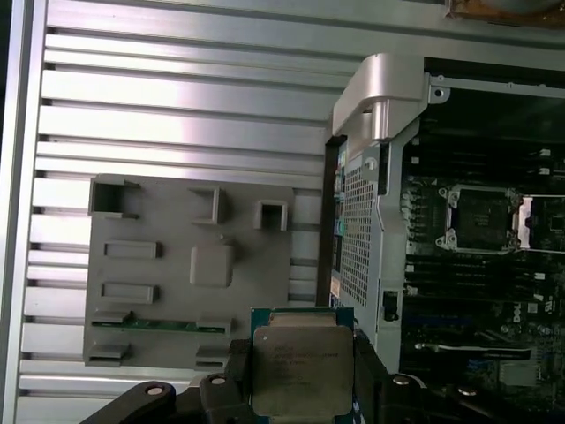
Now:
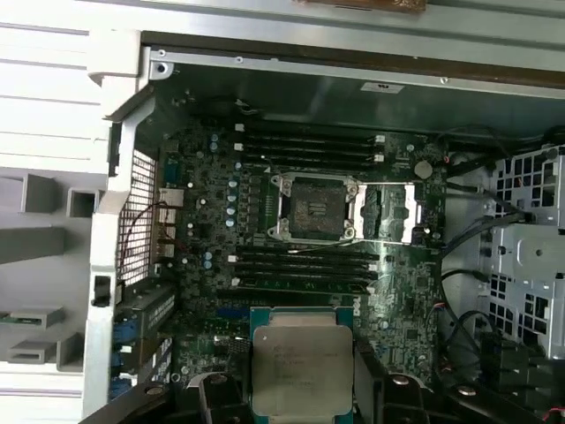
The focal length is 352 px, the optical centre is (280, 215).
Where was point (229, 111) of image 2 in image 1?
hidden
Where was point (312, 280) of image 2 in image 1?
[477, 288]
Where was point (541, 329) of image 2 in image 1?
out of view
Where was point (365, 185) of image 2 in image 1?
[529, 197]
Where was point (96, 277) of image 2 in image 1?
[384, 292]
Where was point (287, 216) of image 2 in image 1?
[454, 227]
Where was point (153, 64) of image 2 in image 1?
[431, 88]
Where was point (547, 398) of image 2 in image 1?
out of view
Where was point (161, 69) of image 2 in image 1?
[438, 93]
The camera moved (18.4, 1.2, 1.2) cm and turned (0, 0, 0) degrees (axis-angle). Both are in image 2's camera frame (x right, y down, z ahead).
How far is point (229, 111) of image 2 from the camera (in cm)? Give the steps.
Match in image 1: hidden, so can't triangulate
Depth: about 35.2 cm
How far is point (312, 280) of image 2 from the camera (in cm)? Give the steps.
Match in image 1: (477, 288)
Lens distortion: small
Corrected for the turn = (477, 288) rotated by (0, 0, 0) degrees = (477, 288)
Disparity in x = 477 - 312 = 165 px
Pixels from centre = 477 - 280 = 197 px
Depth = (focal length * move right - pixels from centre * move ahead) / disparity = (352 * 18.4 - 197 * 1.2) / 165 = (6476.8 - 236.4) / 165 = 6240.4 / 165 = 37.8 cm
